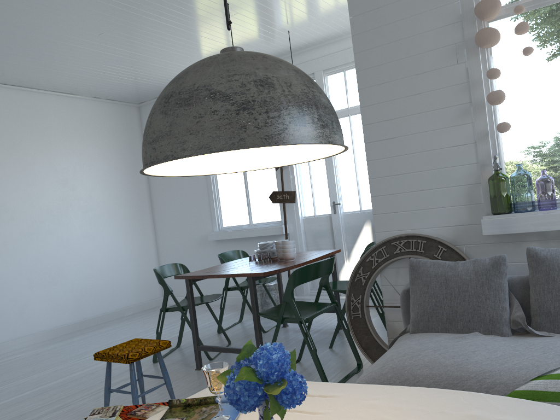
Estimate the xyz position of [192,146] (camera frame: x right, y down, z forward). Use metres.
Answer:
(-0.21, -0.17, 1.15)

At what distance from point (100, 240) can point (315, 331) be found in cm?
415

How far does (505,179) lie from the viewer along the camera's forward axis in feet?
20.5

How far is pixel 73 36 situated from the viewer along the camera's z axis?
549cm

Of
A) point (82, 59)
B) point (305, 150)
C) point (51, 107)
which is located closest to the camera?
point (305, 150)

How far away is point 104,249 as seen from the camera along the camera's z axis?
26.1 ft

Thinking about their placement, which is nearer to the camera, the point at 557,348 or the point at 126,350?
the point at 557,348

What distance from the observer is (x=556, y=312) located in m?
2.80

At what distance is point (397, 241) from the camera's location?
3.84 meters

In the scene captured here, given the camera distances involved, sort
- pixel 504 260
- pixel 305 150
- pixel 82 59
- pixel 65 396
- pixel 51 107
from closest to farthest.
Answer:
pixel 305 150
pixel 504 260
pixel 65 396
pixel 82 59
pixel 51 107

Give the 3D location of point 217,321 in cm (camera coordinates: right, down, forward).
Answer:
(-71, 118, 556)

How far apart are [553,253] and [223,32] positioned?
451cm

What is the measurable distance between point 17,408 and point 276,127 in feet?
14.0

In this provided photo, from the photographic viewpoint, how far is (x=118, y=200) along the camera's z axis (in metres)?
8.28

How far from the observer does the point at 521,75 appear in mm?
3393

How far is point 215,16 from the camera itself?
5391mm

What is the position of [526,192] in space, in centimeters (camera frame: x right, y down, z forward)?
(497, -54, 979)

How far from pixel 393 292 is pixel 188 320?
2.18 meters

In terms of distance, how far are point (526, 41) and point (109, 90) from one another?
247 inches

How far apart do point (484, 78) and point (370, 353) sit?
7.41ft

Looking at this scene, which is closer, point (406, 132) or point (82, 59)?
point (406, 132)

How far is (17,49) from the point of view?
222 inches

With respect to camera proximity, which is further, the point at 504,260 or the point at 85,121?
the point at 85,121
